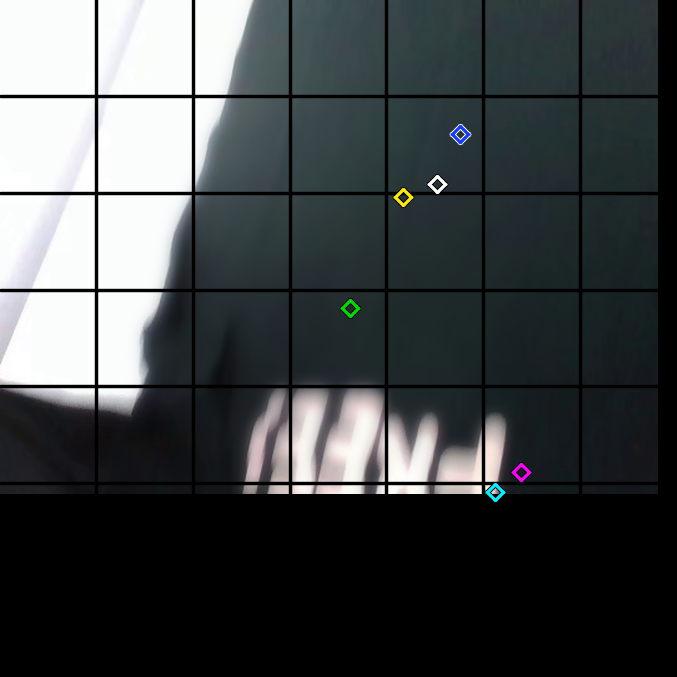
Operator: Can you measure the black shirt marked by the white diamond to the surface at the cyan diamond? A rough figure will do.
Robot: I get 17 centimetres.
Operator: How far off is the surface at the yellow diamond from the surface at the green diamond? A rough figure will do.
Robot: About 7 centimetres apart.
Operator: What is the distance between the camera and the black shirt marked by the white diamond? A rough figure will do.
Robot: It's about 42 centimetres away.
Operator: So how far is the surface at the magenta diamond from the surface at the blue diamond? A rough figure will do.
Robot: It comes to 19 centimetres.
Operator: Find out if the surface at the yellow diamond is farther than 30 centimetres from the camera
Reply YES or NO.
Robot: YES
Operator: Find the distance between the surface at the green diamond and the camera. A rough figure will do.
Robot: Looks like 43 centimetres.
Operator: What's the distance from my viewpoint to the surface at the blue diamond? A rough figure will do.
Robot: Roughly 42 centimetres.
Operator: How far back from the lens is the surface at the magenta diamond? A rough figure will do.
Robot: About 32 centimetres from the camera.
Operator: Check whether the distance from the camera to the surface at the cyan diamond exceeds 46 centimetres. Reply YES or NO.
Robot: NO
